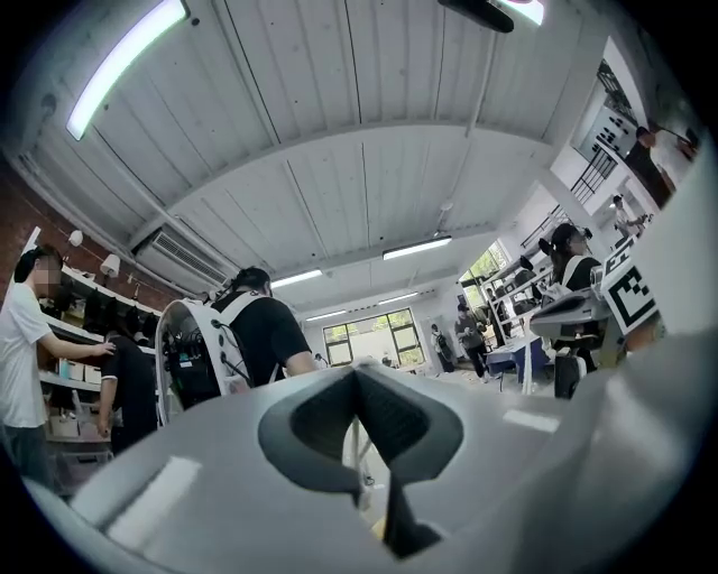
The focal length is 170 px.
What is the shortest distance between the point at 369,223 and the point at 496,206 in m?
2.548

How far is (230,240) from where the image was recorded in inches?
80.34

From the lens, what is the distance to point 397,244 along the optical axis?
300.9cm

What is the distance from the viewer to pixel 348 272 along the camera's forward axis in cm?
366.3

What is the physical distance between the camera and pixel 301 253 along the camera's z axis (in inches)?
107.86

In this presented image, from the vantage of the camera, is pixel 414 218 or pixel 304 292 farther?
pixel 304 292

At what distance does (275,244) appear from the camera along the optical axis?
2.392 metres

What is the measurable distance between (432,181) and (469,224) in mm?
1652

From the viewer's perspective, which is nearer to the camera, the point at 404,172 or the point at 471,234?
the point at 404,172

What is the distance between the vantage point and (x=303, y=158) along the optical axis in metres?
1.390

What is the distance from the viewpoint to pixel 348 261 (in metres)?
2.951

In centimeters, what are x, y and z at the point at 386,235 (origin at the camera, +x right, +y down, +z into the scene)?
(53.9, -81.1, 279.3)

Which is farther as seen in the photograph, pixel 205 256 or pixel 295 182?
pixel 205 256

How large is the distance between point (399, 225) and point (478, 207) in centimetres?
154.9

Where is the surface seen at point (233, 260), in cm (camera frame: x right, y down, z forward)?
(-199.5, -37.6, 243.2)

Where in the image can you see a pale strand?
(357,443)

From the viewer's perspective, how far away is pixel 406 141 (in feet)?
4.584

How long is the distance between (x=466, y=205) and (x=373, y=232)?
168.0 centimetres
